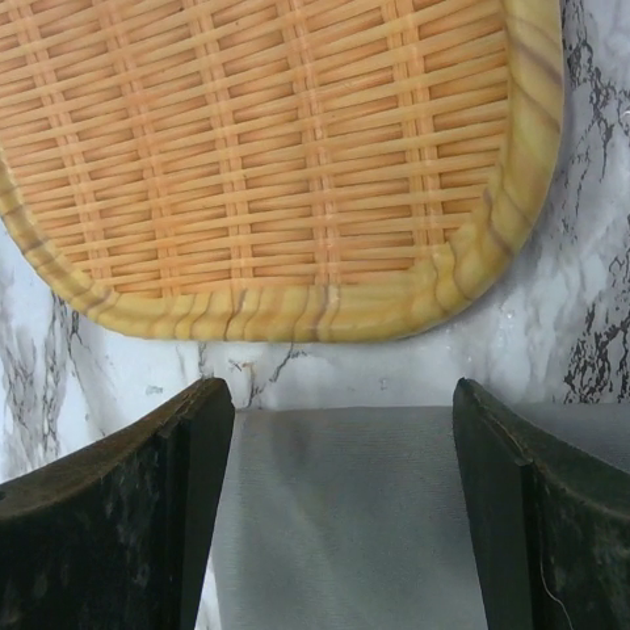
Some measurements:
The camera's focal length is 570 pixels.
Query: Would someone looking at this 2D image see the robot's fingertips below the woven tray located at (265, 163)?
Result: yes
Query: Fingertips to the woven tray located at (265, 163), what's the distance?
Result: 6.9 cm
